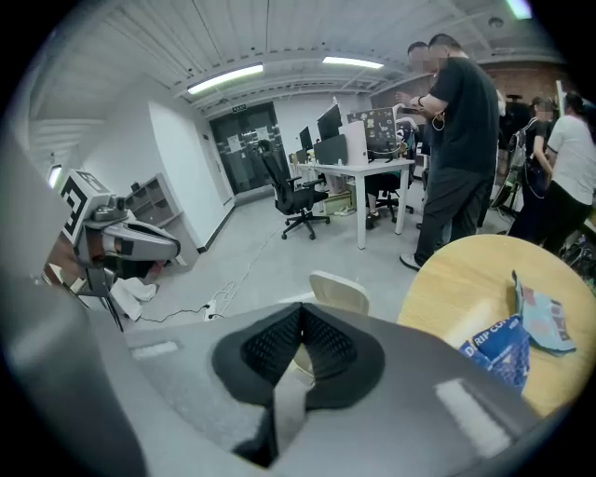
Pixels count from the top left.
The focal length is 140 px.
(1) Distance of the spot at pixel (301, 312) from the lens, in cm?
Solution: 10
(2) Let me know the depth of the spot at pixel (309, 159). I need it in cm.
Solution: 200
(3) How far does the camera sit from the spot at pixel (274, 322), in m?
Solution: 0.07
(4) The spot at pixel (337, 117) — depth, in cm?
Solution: 101
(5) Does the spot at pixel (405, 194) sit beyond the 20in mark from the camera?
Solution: yes
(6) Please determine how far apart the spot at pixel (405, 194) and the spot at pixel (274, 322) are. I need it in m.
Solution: 1.50
